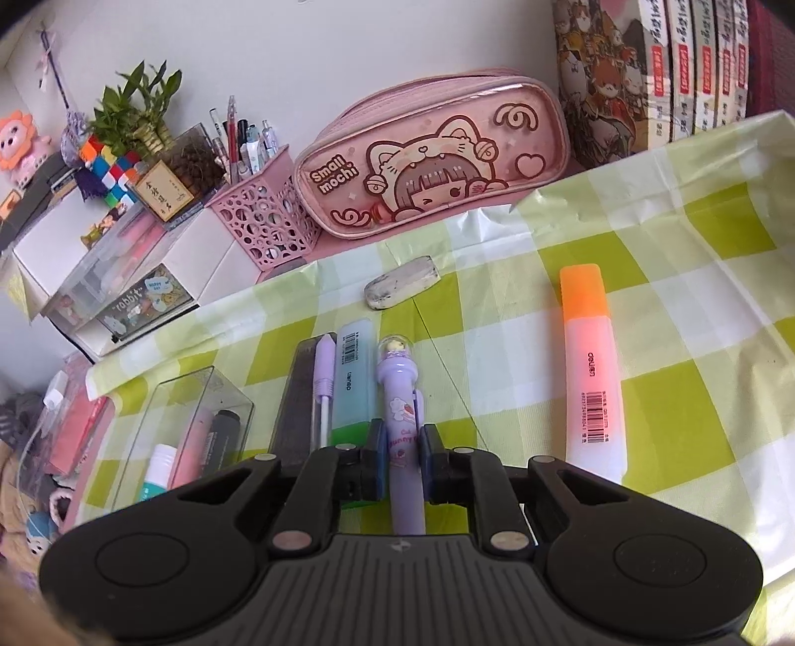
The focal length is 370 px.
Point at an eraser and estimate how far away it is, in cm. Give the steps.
Pixel: (402, 288)
Opposite edges: (365, 302), (435, 266)
Apparent span = sqrt((435 - 365)^2 + (302 - 266)^2) = 79 px
Real span ≈ 5.2 cm
Depth = focal length * real span / apparent span = 370 * 5.2 / 79 = 24.4 cm
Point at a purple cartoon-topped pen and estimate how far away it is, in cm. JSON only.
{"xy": [397, 377], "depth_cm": 17.6}
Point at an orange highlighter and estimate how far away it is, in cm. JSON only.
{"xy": [591, 367], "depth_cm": 14.0}
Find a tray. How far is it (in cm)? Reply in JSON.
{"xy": [164, 397], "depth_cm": 30.1}
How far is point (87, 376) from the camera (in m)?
0.296
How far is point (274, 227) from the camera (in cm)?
32.7
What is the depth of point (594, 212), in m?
0.206
